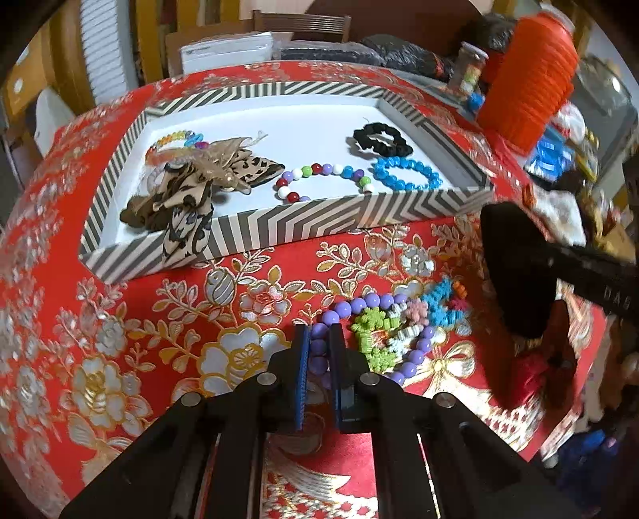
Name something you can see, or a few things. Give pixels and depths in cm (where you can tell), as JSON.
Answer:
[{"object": "black scrunchie", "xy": [382, 140]}, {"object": "blue bead bracelet", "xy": [405, 176]}, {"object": "striped tray", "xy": [304, 228], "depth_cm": 14.5}, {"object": "leopard bow", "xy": [200, 188], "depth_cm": 9.6}, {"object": "purple bead bracelet", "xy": [340, 315]}, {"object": "multicoloured bead bracelet", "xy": [320, 182]}]

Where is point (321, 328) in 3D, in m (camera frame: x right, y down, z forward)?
(0.001, 0.032, 0.126)

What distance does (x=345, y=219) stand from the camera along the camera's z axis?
152 millimetres

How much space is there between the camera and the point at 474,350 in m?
0.134

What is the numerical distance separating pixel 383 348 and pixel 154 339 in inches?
5.16

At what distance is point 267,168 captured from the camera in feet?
0.613

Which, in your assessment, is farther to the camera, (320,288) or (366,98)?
(366,98)

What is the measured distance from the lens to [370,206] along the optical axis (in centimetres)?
14.6

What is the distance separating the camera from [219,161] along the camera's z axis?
0.462 feet

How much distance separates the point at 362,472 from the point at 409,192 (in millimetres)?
166

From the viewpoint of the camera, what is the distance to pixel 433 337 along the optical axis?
0.136m

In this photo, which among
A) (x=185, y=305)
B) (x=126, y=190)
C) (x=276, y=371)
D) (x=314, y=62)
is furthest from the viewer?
(x=314, y=62)

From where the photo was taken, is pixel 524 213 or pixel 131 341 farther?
pixel 524 213

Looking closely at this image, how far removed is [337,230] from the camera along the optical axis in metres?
0.160

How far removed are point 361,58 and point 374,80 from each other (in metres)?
0.252

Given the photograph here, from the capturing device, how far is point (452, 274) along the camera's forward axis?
163 millimetres

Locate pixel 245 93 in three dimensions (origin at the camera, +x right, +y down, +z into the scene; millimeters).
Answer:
(-90, -213, 233)

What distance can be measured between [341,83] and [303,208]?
0.250 m
